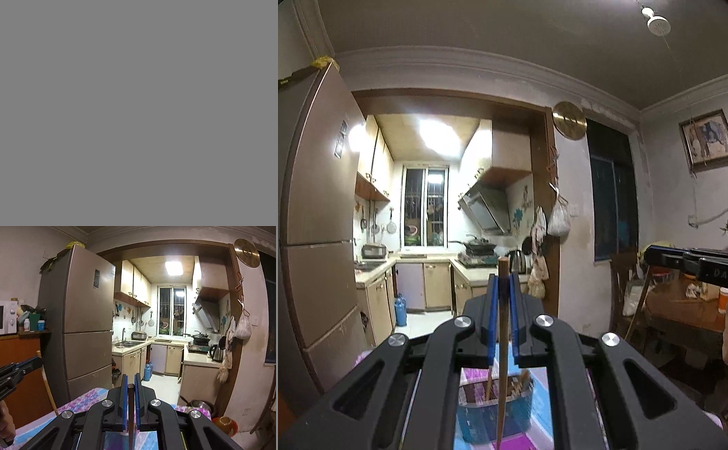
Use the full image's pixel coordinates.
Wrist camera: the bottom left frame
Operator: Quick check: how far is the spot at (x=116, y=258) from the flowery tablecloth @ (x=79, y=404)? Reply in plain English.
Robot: Around 1.72 m, point to point.
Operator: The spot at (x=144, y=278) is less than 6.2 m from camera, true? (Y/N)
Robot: Y
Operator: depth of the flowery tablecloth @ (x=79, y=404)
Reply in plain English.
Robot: 0.62 m.
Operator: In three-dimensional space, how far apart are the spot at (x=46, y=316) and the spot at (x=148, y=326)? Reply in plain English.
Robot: Approximately 2.79 m.
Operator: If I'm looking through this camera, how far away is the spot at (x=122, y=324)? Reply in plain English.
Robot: The camera is 2.81 m from the spot at (x=122, y=324).
